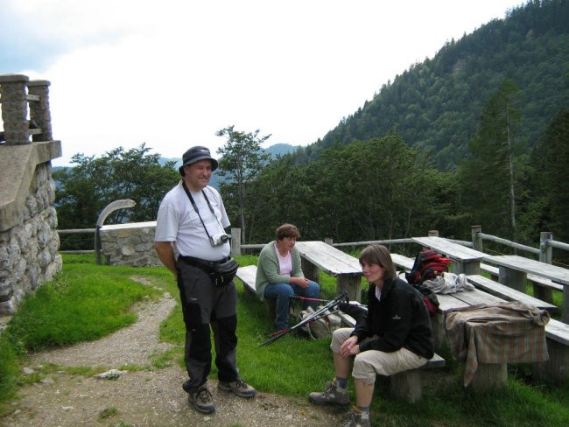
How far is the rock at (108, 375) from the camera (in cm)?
407.4
